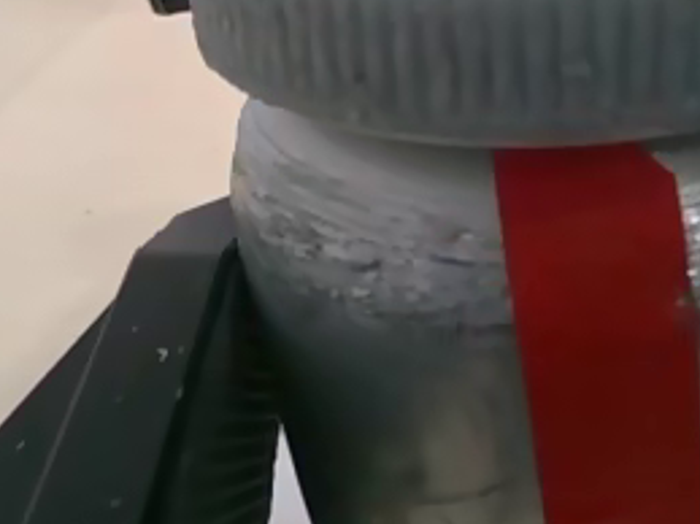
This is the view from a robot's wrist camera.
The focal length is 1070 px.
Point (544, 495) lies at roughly 2.6 inches from the camera.
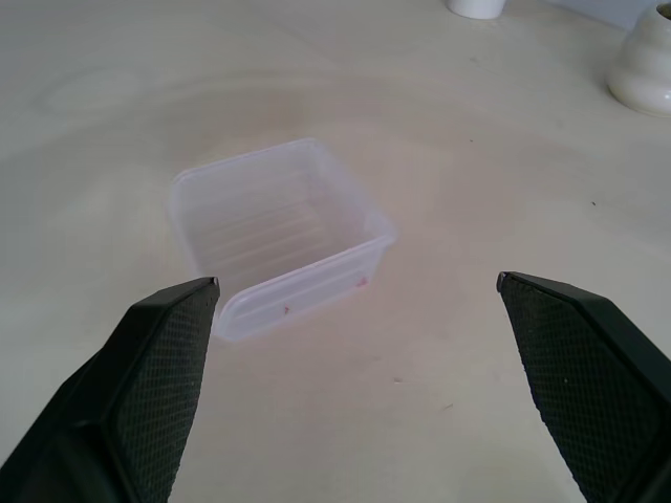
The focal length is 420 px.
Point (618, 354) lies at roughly 2.5 inches from the camera.
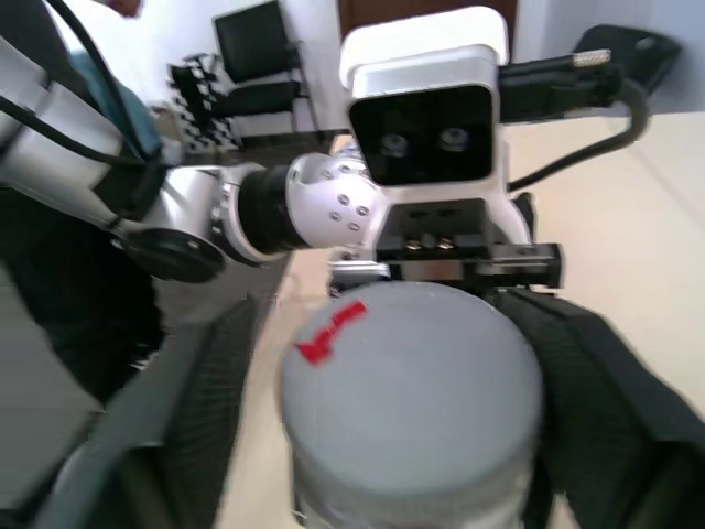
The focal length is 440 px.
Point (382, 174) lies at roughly 5.8 inches from the camera.
